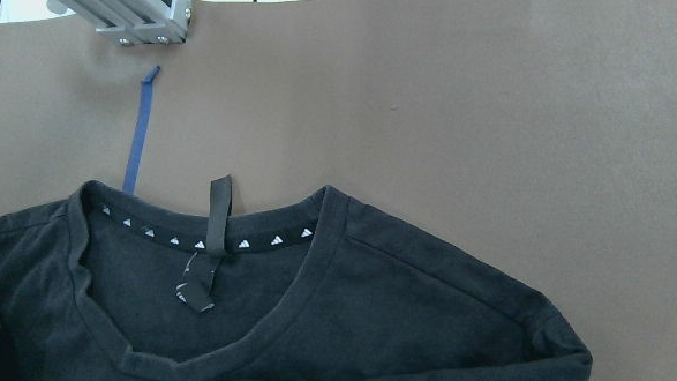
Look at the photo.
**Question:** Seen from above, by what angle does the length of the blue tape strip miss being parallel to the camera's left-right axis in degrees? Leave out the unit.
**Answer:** 80

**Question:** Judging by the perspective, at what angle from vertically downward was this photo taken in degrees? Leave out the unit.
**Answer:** 25

